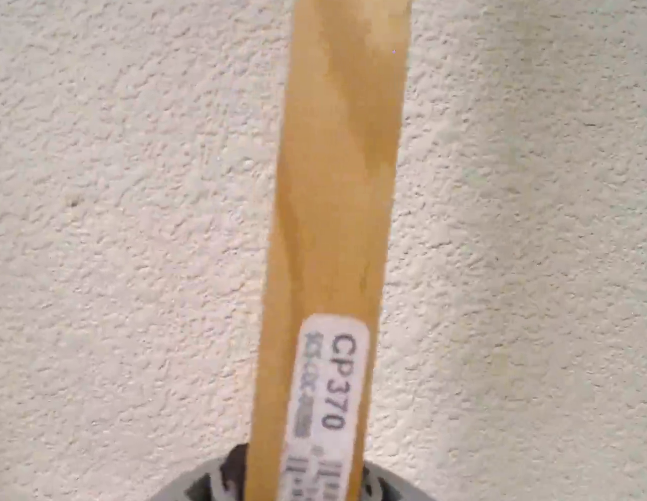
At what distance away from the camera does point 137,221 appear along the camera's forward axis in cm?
17.6

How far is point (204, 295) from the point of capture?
175 mm

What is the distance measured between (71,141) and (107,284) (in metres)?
0.055

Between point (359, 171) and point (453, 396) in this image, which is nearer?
point (359, 171)

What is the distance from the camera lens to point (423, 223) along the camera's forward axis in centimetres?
17.6

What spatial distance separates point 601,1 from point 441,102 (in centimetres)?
7.6

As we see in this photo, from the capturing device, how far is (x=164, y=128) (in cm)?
17.7

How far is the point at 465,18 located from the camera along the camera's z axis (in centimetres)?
17.8

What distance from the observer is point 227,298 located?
0.175 m

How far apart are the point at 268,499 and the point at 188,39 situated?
0.528 ft

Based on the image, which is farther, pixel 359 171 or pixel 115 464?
pixel 115 464

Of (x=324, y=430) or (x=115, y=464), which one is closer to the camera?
(x=324, y=430)

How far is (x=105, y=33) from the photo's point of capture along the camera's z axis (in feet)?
0.582

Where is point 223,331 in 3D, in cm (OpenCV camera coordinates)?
(-3.6, 2.8, 17.5)

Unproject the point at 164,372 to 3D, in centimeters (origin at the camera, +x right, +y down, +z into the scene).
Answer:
(-5.9, 4.4, 17.5)

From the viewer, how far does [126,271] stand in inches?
6.90

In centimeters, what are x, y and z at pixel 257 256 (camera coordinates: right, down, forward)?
(-2.3, 0.1, 17.6)

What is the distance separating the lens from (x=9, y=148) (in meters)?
0.176

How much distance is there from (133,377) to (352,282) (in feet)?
0.421

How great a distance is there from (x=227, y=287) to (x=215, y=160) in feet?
0.149

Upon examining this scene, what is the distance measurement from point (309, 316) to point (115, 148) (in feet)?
0.430
